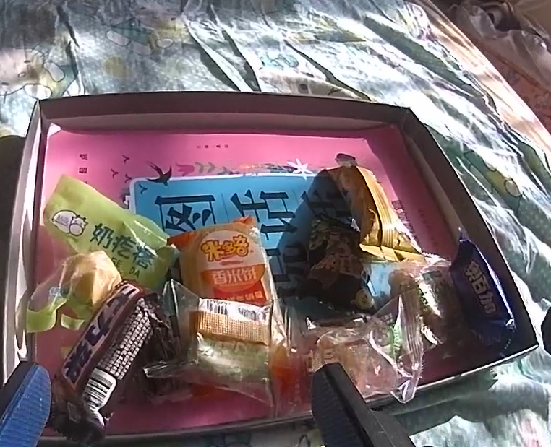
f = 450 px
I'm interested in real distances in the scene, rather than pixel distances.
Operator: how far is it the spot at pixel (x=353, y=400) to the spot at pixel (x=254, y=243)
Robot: around 153 millimeters
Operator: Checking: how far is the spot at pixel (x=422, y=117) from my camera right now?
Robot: around 440 millimeters
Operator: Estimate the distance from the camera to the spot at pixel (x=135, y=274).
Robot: around 228 millimeters
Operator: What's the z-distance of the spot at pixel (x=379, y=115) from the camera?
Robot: around 366 millimeters
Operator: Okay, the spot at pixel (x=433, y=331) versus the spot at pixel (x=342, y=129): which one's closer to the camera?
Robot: the spot at pixel (x=433, y=331)
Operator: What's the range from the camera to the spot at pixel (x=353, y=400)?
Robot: around 92 millimeters
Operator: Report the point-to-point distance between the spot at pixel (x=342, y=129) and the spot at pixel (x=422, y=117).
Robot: around 129 millimeters
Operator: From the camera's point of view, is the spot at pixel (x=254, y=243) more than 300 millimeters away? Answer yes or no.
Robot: no
